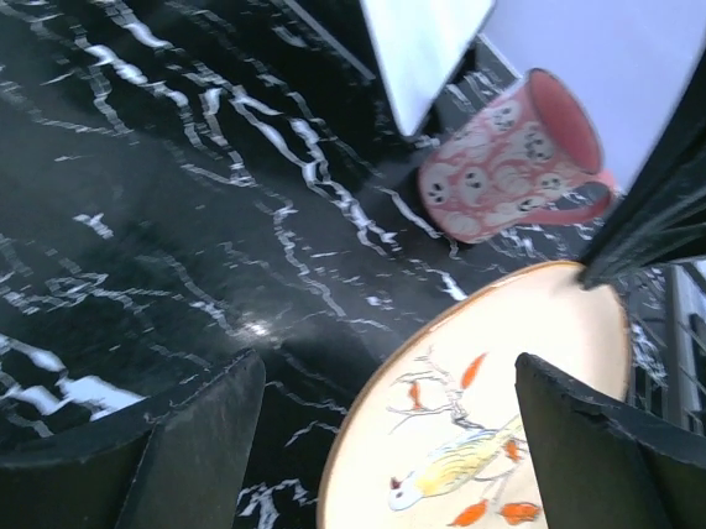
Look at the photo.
Ignore everything else; how wide is the pink cup @ (x=532, y=147)?
A: 0.044 m B: 0.077 m C: 0.135 m D: 0.236 m
C
Work out how far the pink cup @ (x=532, y=147) is from the camera's viewpoint.
A: 0.318 m B: 0.110 m C: 0.187 m
A
